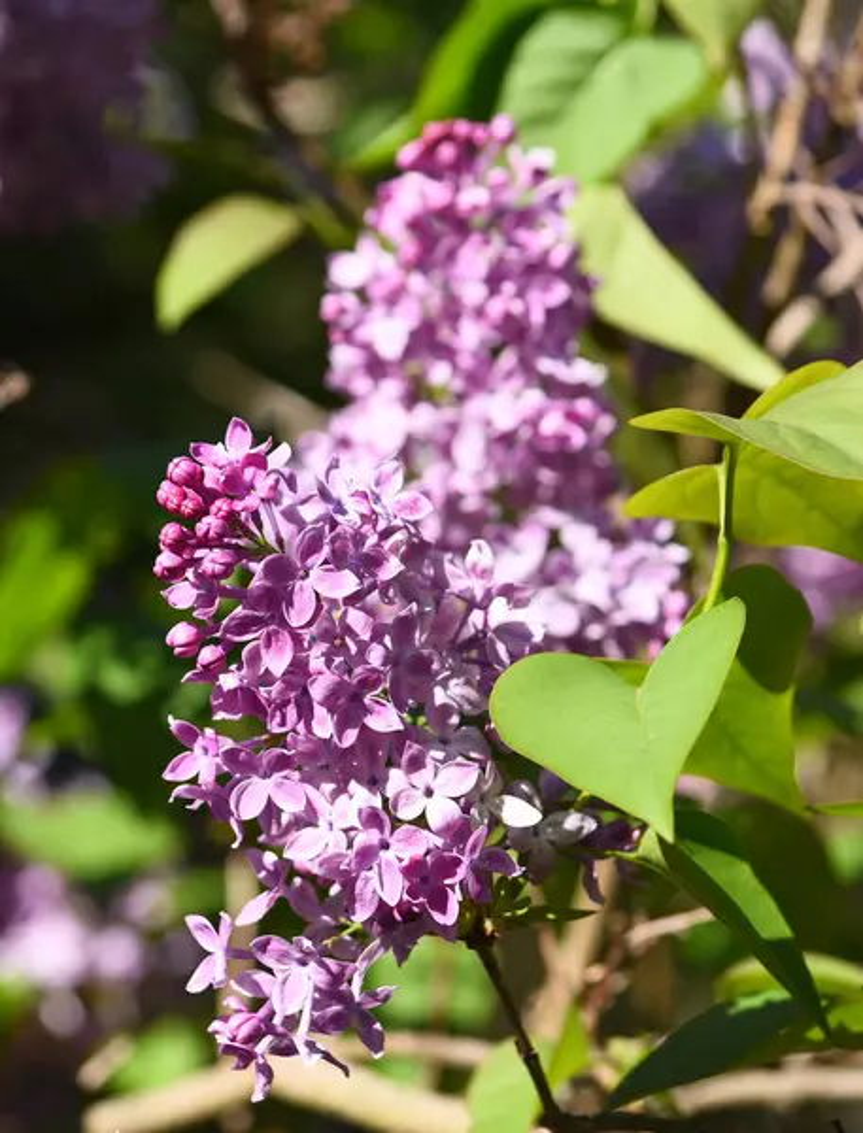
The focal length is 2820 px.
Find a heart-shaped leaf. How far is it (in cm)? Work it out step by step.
Location: (620, 714)
Endpoints: (516, 750), (727, 675)
Size in the image = sqrt((727 - 516)^2 + (750 - 675)^2) = 224 px
True size ≈ 5.0 cm
Depth = focal length * true size / size in the image = 2820 * 5.0 / 224 = 62.9 cm
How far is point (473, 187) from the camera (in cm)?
88.2
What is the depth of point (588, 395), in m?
0.87
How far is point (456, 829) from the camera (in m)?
0.66
